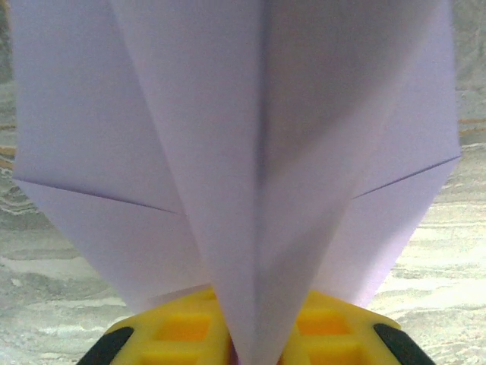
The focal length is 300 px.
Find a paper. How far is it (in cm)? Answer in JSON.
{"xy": [301, 113], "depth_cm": 6.6}
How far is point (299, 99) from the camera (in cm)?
6.5
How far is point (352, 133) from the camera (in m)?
0.074
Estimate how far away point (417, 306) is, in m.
0.100
